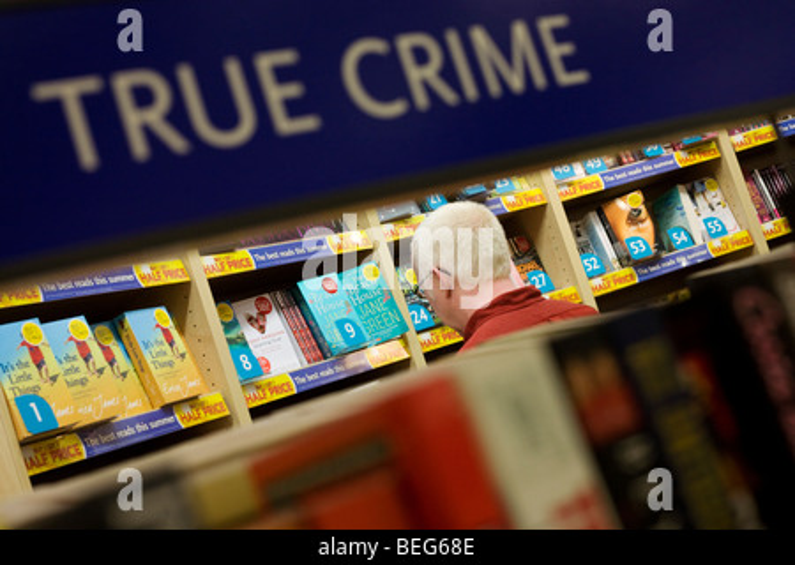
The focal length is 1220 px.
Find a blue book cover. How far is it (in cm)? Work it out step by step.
Pixel: (331, 315)
Endpoints: (308, 279), (352, 350)
Size in pixels = √((352 - 308)² + (350 - 279)²) = 84 px
Actual size ≈ 16.6 cm
Distance = focal length · actual size / size in pixels = 1220 · 16.6 / 84 = 241.1 cm
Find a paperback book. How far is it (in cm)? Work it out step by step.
Pixel: (85, 369)
Endpoints: (60, 320), (108, 419)
Size in pixels = √((108 - 60)² + (419 - 320)²) = 110 px
Actual size ≈ 18.4 cm
Distance = focal length · actual size / size in pixels = 1220 · 18.4 / 110 = 204.1 cm
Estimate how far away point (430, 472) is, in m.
0.96
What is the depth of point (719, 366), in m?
1.02
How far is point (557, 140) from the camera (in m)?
1.07
